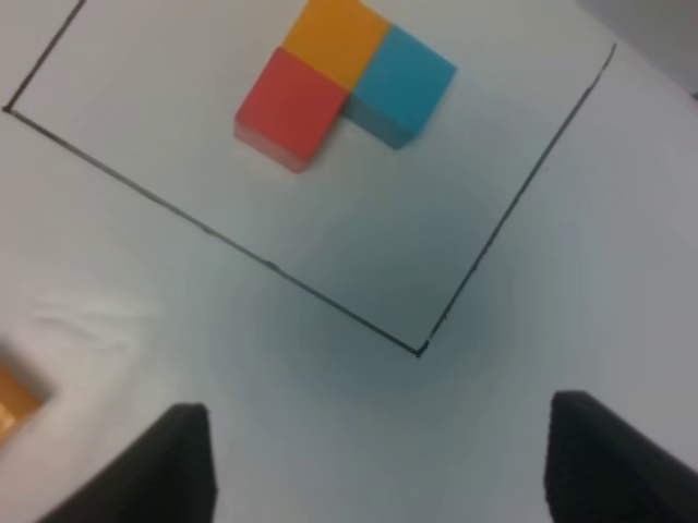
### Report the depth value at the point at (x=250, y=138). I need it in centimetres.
33 centimetres

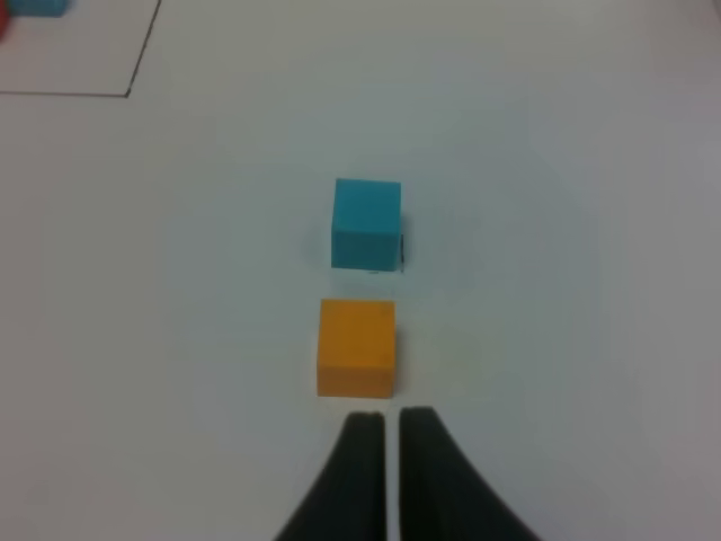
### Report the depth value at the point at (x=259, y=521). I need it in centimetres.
34 centimetres

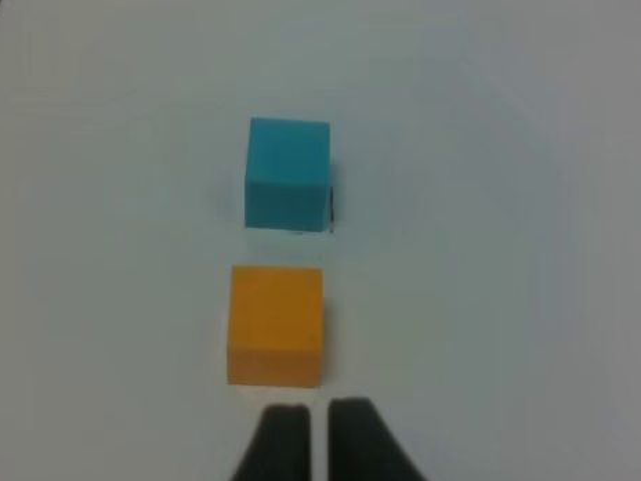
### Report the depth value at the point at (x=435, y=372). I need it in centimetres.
39 centimetres

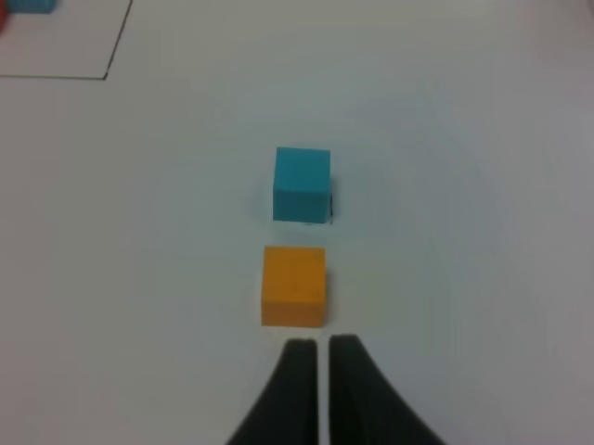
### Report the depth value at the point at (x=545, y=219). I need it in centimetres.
44 centimetres

